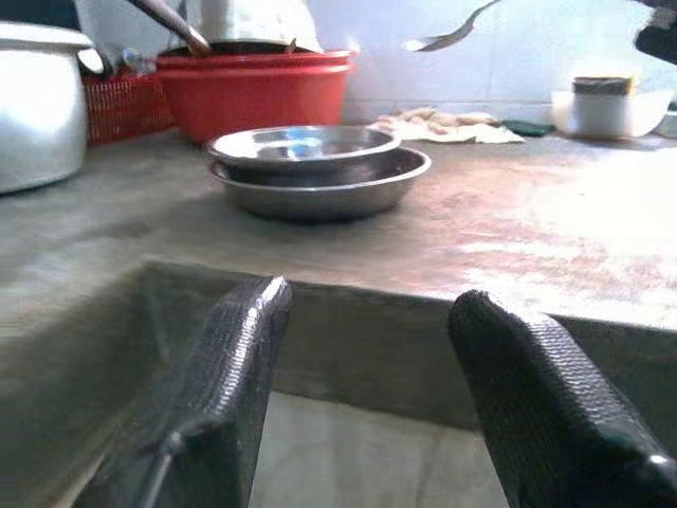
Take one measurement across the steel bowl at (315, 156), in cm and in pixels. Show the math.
Physical size ~ 11.7 cm
Opposite edges: (215, 156), (387, 156)
Size in the image = 387 - 215 = 172 px
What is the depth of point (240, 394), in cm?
6.1
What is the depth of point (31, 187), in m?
0.384
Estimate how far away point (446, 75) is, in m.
0.701
